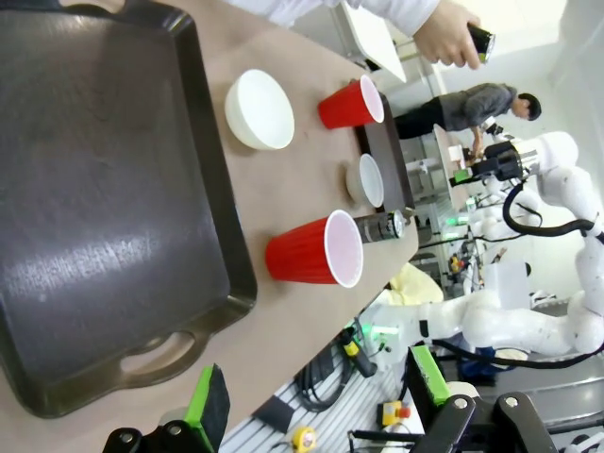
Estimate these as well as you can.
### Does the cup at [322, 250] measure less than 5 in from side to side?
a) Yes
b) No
a

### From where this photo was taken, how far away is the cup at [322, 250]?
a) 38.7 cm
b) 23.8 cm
a

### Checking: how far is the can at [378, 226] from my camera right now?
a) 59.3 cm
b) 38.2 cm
a

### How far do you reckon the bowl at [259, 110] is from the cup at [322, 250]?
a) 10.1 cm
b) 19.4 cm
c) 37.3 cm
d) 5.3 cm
b

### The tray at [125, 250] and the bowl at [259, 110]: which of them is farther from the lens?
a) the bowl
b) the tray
a

